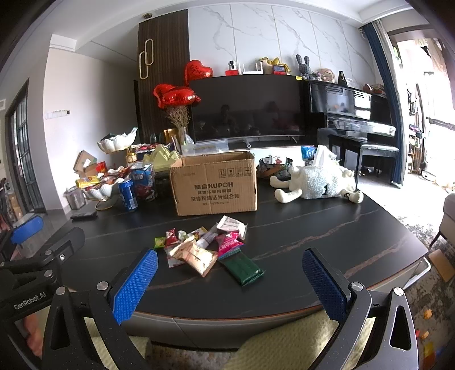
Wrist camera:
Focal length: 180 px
Q1. Determine the physical width of the box. In cm, please. Round it.
A1. 23 centimeters.

Q2. Of the two, the box and the dark green packet, which is closest to the camera?
A2. The dark green packet.

